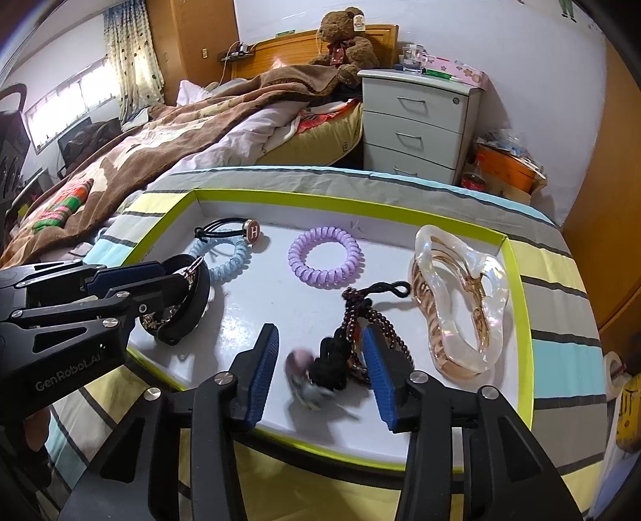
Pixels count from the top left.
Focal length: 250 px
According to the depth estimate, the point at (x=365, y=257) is 6.9 inches from the camera.
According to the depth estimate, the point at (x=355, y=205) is 6.8 inches from the camera.
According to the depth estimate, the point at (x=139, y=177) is 18.4 inches from the camera.
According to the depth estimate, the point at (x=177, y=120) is 39.7 inches from the camera.
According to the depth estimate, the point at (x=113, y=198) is 16.4 inches from the camera.
